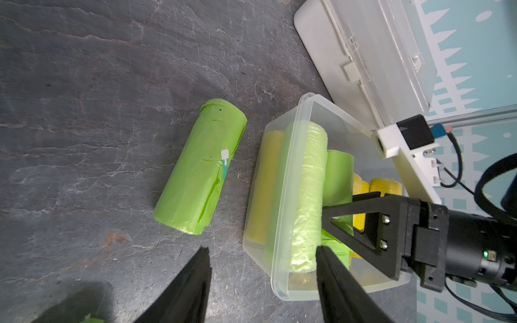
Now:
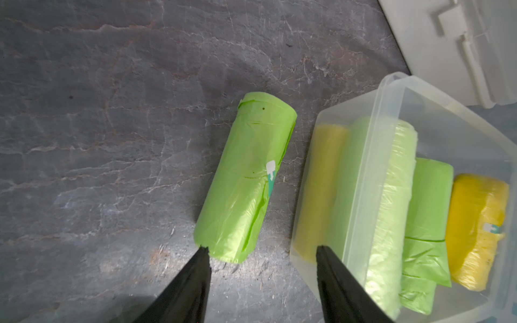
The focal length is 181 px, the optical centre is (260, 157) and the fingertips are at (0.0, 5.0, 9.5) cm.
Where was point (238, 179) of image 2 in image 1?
[197, 161]
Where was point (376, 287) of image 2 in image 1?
[301, 240]
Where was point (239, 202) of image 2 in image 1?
[197, 179]
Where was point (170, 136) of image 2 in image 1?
[138, 128]
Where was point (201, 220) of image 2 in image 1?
[162, 199]
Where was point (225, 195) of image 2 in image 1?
[185, 174]
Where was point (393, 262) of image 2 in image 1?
[314, 221]
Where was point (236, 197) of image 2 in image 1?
[195, 175]
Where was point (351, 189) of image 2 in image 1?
[283, 169]
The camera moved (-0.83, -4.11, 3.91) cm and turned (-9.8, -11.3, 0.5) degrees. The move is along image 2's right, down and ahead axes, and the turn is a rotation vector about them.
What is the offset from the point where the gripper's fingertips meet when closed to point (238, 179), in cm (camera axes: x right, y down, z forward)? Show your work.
In image 1: (197, 161)
Lens distortion: small
Corrected for the turn = (197, 161) rotated by (9.8, 11.3, -0.5) degrees = (234, 131)
Parallax in y = 131 - 179 = -48 px
Pixels from centre = 131 - 157 = -26 px
Depth = (focal length * move down - pixels from centre * move ahead) / parallax = (181 * (-4.11) - (-26) * 3.91) / (-48) = (-743.91 - (-101.66)) / (-48) = -642.25 / (-48) = 13.4 cm
Right of the camera = (x - centre x) * depth / focal length = (238 - 260) * 13.4 / 181 = -1.6 cm
Down from the camera = (y - centre y) * depth / focal length = (179 - 157) * 13.4 / 181 = 1.6 cm
From the fingertips = (right, down, depth) - fingertips = (-1.6, 1.6, 13.4) - (0.0, 5.0, 9.5) = (-1.6, -3.4, 3.9) cm
Between the fingers? no
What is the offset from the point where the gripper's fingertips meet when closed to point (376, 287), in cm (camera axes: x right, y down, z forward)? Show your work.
In image 1: (301, 240)
Lens distortion: small
Corrected for the turn = (301, 240) rotated by (9.8, 11.3, -0.5) degrees = (338, 208)
Parallax in y = 208 - 287 = -79 px
Pixels from centre = 208 - 157 = 51 px
Depth = (focal length * move down - pixels from centre * move ahead) / parallax = (181 * (-4.11) - 51 * 3.91) / (-79) = (-743.91 - 199.41) / (-79) = -943.32 / (-79) = 11.9 cm
Right of the camera: about 7.6 cm
Down from the camera: about 8.1 cm
From the fingertips = (right, down, depth) - fingertips = (7.6, 8.1, 11.9) - (0.0, 5.0, 9.5) = (7.6, 3.1, 2.4) cm
Between the fingers? no
